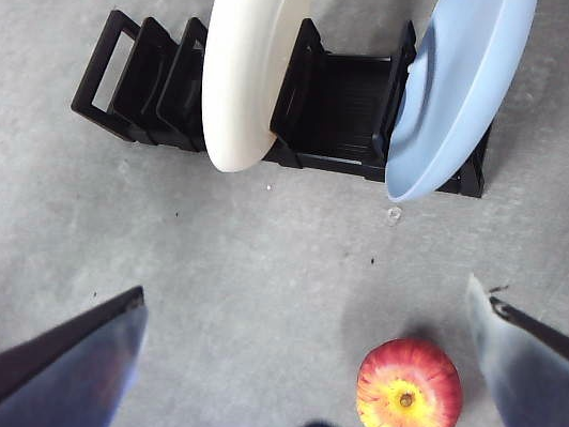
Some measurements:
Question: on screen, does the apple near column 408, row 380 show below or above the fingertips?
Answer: Below.

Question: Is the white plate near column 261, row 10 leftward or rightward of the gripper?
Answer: Left.

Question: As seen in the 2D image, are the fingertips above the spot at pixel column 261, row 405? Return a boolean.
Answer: True.

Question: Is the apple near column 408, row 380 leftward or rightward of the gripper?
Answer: Right.

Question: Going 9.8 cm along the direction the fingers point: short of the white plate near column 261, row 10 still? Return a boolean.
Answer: True

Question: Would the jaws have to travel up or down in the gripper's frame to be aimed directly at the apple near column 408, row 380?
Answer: Down.

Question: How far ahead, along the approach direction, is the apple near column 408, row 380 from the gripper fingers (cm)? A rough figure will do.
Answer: 14 cm.

